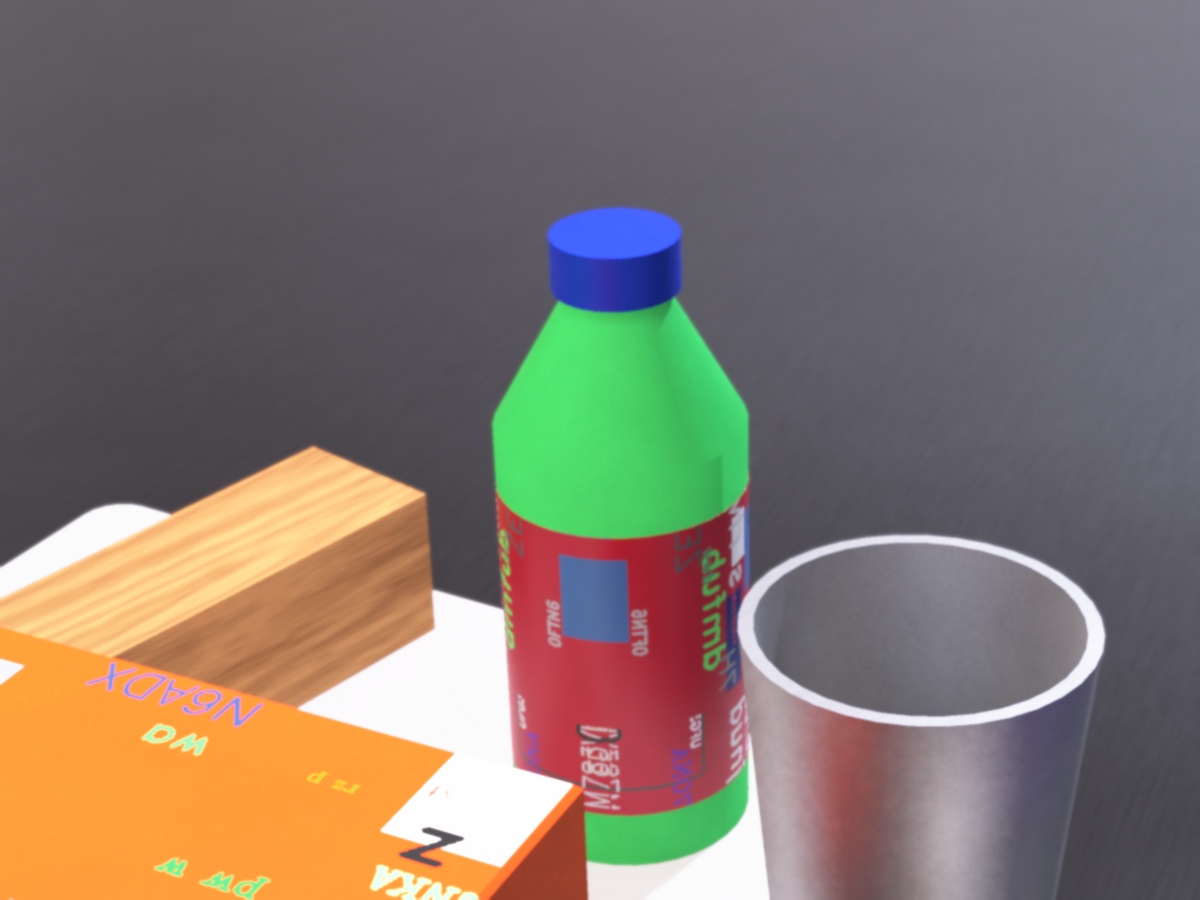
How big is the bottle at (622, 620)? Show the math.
True span ≈ 16.0 cm
Edge pixels: (616, 209), (627, 865)
Span in the image = √((627 − 616)² + (865 − 209)²) = 656 px
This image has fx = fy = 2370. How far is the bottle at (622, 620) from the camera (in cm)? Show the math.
Depth = focal length × true span ÷ span in the image = 2370 × 16.0 ÷ 656 = 57.8 cm
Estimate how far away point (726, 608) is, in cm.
56.0
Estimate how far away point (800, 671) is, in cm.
49.2
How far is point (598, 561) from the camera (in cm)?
54.2
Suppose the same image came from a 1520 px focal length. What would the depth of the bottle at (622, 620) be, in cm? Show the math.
Depth = focal length × true span ÷ span in the image = 1520 × 16.0 ÷ 656 = 37.1 cm
